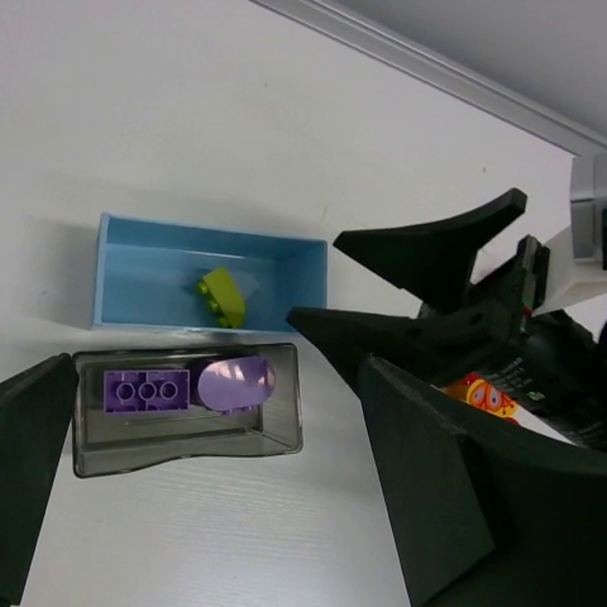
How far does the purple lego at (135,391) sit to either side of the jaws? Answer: Roughly 68 mm to the left.
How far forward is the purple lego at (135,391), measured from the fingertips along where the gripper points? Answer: 106 mm ahead.
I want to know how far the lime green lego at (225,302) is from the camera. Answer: 385 mm, roughly.
